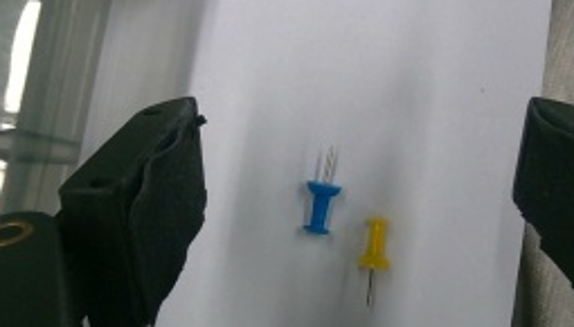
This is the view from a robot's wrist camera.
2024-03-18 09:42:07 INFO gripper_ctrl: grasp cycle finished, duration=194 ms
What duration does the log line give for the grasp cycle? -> 194 ms
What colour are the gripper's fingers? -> Black
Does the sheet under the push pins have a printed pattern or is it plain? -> The sheet is plain, with no printed pattern.
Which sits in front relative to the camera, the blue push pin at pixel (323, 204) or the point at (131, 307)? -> The point at (131, 307)
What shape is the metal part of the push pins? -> Thin and straight, like a needle
